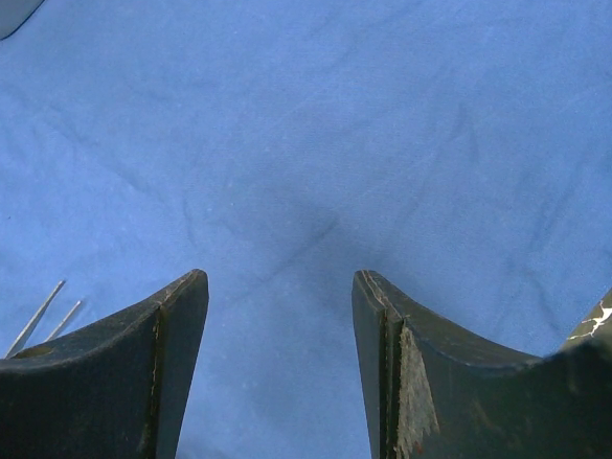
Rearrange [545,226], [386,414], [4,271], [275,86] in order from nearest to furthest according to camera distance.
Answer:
[386,414], [545,226], [275,86], [4,271]

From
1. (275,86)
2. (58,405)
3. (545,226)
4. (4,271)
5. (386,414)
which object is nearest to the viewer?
(58,405)

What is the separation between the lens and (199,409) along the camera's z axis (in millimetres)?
255

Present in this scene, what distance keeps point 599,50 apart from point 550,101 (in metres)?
0.039

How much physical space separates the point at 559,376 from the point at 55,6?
35.9 cm

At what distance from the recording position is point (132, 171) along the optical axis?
270 mm

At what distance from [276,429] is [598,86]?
0.273 m

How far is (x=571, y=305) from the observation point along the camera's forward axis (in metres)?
0.228

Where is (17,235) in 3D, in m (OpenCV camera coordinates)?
(-0.200, 0.004, 0.279)

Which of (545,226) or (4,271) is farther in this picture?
(4,271)

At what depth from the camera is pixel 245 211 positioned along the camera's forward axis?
0.257 m

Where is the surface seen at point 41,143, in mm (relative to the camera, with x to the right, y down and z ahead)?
(-183, -59, 280)

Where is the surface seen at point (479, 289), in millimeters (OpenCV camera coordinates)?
(99, 34, 235)

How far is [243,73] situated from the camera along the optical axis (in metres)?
0.262

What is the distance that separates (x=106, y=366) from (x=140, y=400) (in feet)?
0.064

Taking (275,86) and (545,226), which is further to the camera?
(275,86)

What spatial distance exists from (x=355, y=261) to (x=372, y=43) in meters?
0.134

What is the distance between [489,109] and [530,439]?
0.754ft

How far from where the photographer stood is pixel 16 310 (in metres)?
0.277

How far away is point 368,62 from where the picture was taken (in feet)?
0.823

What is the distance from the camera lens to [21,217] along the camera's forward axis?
0.280 m

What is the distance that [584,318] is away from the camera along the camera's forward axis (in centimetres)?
23.3

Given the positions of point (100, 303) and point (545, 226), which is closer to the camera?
point (545, 226)
